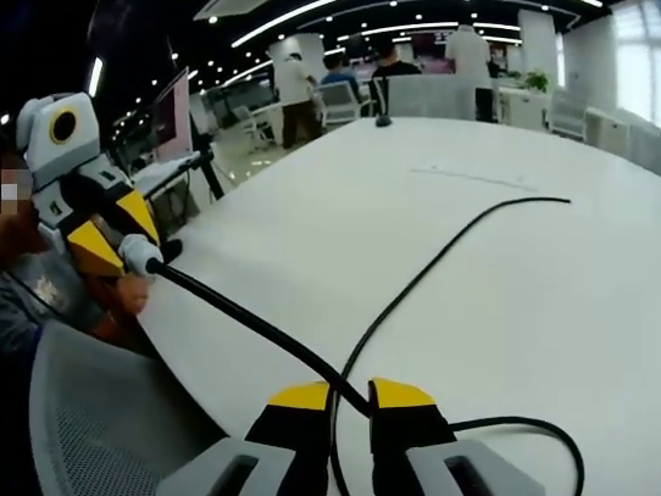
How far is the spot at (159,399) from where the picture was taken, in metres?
0.225 metres

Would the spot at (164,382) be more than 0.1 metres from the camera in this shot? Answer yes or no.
yes

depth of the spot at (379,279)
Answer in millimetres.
312 millimetres

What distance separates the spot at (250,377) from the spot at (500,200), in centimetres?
47.8 centimetres

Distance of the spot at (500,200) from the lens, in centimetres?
39.1 centimetres

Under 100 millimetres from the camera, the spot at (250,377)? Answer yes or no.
no

